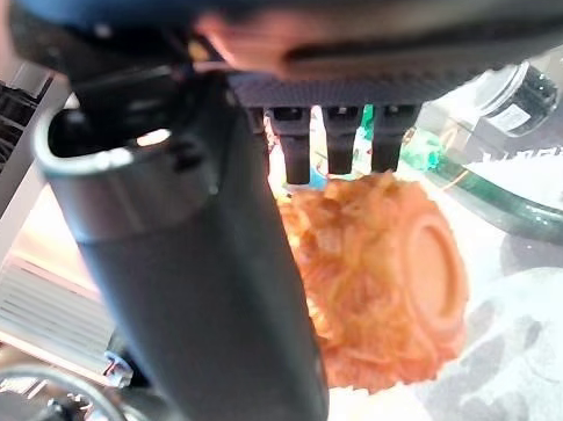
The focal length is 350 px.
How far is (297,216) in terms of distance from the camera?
11.4cm

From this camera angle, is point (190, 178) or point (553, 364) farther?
point (553, 364)

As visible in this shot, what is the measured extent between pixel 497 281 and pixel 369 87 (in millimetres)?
336

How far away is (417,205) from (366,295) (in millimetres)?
32

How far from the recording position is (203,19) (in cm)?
4.5

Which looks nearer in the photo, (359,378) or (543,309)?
(359,378)

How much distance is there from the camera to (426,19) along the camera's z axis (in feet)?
0.145

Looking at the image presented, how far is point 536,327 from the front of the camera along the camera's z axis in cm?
27.1

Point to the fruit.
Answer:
(432, 262)

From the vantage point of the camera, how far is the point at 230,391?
0.067 meters

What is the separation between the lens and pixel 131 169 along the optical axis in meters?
0.045

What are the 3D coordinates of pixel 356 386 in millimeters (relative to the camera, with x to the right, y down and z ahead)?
(21, 48, 96)

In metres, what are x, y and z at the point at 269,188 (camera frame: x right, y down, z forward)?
(-0.002, -0.004, 0.063)

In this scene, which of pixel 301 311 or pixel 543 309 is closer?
pixel 301 311

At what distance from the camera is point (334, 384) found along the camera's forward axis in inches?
3.88

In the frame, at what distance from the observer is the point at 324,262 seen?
0.103 metres

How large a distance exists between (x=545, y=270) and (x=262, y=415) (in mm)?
316

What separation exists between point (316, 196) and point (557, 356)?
0.253 metres
